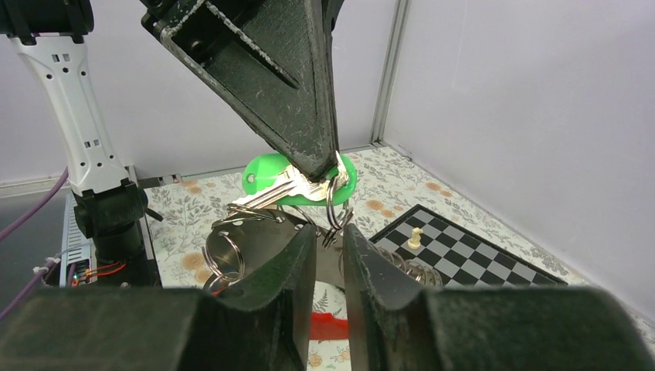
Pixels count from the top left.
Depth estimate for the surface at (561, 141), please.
~659 millimeters

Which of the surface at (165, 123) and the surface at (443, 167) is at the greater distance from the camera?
the surface at (443, 167)

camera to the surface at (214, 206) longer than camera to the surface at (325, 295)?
yep

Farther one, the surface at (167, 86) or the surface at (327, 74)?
the surface at (167, 86)

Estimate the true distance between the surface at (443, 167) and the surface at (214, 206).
~614 millimeters

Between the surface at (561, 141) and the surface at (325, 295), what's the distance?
~553 millimeters

